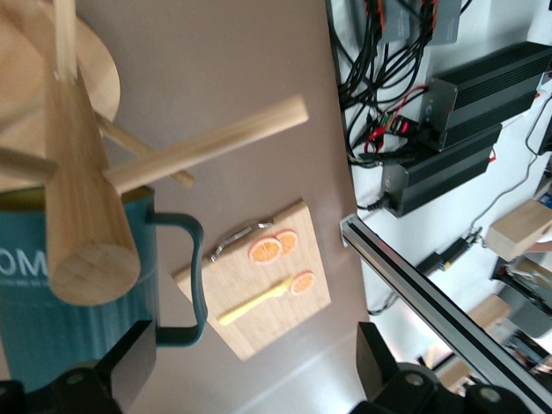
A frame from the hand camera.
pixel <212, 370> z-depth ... 28.6 inches.
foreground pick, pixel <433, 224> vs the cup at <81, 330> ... The cup at <81, 330>.
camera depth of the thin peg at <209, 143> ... 4.9 inches.
